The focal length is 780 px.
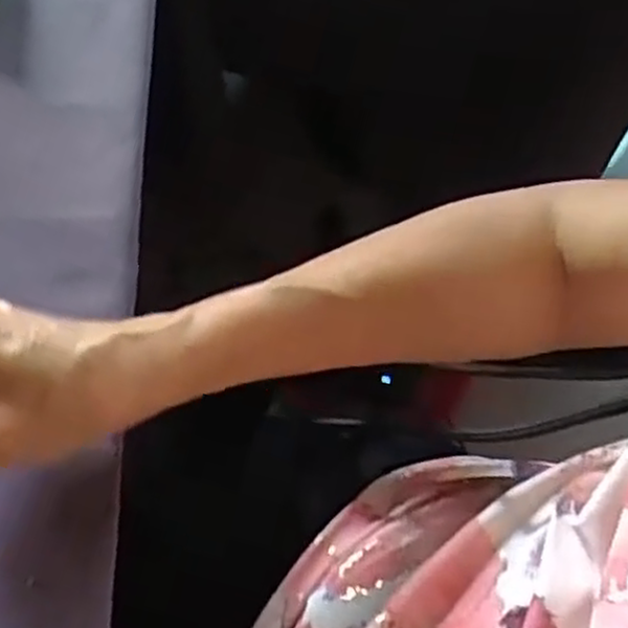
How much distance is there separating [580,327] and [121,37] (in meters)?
0.280

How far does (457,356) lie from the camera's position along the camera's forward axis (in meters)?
0.373

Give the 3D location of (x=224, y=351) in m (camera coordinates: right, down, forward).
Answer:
(-0.036, 0.014, 0.301)

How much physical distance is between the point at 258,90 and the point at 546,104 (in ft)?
0.870

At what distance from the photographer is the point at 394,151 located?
798 millimetres

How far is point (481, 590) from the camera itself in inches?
12.84

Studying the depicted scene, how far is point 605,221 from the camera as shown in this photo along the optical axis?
0.351 metres

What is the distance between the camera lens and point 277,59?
70.1cm

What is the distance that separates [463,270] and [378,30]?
0.361m

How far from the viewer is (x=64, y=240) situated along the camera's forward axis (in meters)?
0.368

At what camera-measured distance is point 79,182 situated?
1.226 ft

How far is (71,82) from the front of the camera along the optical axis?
40.1cm

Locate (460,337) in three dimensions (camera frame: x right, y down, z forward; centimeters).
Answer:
(6.3, 0.9, 36.3)

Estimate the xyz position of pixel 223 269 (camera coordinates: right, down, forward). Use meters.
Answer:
(-0.110, -0.055, 0.919)

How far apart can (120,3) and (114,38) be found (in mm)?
26

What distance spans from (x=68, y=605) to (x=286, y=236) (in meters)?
0.617

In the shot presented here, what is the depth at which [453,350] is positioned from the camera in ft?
1.211
